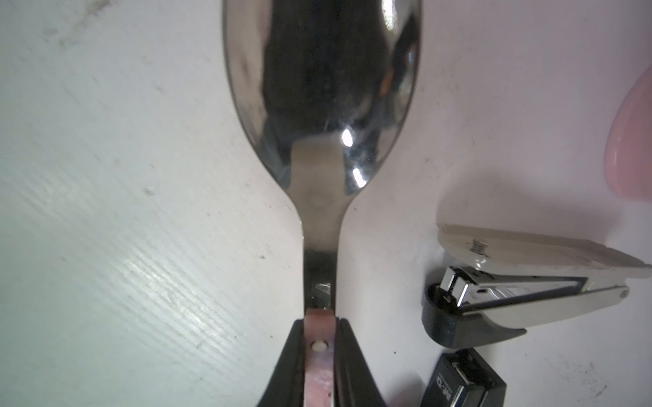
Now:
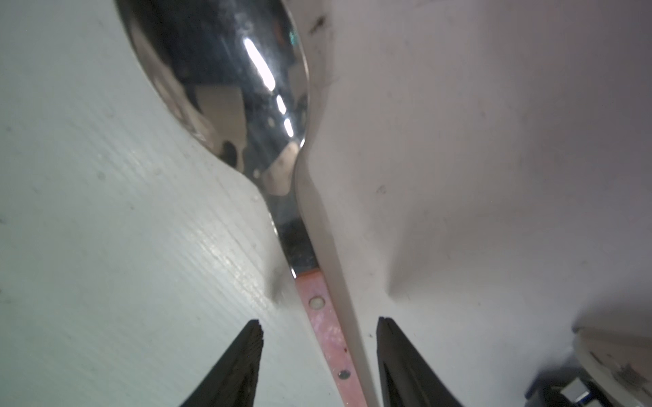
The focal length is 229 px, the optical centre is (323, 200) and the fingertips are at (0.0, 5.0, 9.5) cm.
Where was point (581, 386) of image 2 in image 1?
[451, 271]
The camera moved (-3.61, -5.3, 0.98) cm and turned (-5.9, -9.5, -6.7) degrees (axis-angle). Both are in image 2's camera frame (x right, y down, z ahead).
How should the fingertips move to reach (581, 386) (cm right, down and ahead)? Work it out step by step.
Match in image 1: (451, 271)
Lens distortion: small
With the camera's turn undone = (451, 271) rotated by (5.9, 9.5, 6.7) degrees = (492, 270)
Shift in y = 270 − 386 = -116 px
Pixels from centre = 270 − 200 = 70 px
Depth = (focal length × move down − pixels from centre × move ahead) ÷ shift = (229 × (-5.3) − 70 × 0.98) ÷ (-116) = (-1213.7 − 68.6) ÷ (-116) = -1282.3 ÷ (-116) = 11.1 cm
Right of the camera ≈ 12.6 cm
Down from the camera ≈ 8.5 cm
From the fingertips = (right, down, depth) − fingertips = (12.6, 8.5, 11.1) − (0.0, 5.0, 9.5) = (12.6, 3.5, 1.6) cm
Between the fingers? no
